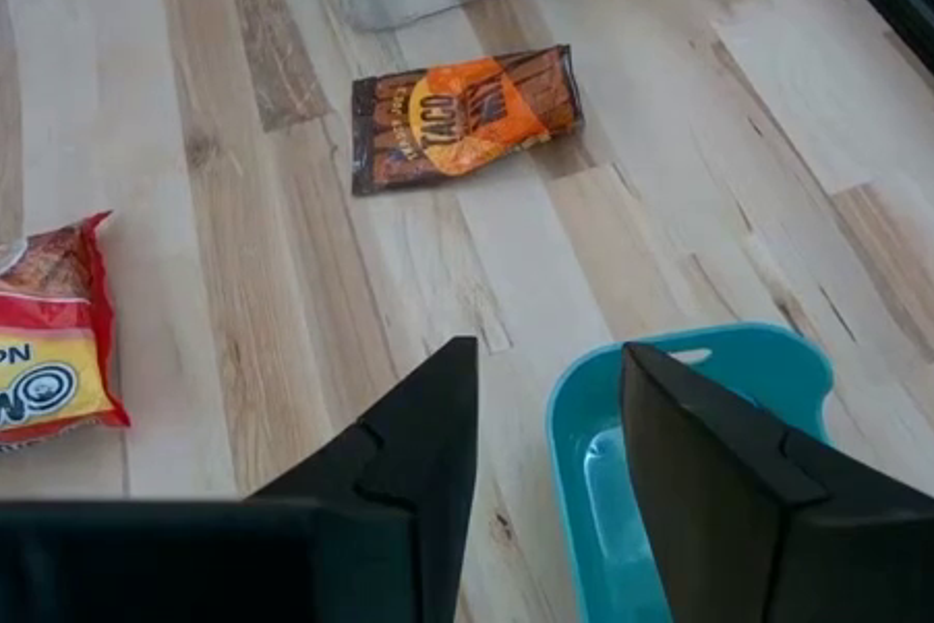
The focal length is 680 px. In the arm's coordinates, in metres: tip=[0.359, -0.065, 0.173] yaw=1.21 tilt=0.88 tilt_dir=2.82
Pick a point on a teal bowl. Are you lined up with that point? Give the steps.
Teal bowl: pixel (605, 495)
Spot straight below the gripper: (535, 528)
Gap right in the image ≈ 0.028 m
Gap up in the image ≈ 0.013 m
Image right, in the arm's axes = (cos(yaw), sin(yaw)) = (cos(1.21), sin(1.21)) = (0.353, 0.936)
Image up, in the arm's axes = (-sin(yaw), cos(yaw)) = (-0.936, 0.353)
Move = gap right × image right + gap up × image up = 0.028 × (0.353, 0.936) + 0.013 × (-0.936, 0.353) = (-0.002, 0.031) m
Goal = tip + move = (0.359, -0.065) + (-0.002, 0.031) = (0.357, -0.034) m
Distance to move = √((-0.002)² + 0.031²) = 0.031 m
Lined up (within 0.02 m)? 0.031 ≥ 0.02, so no
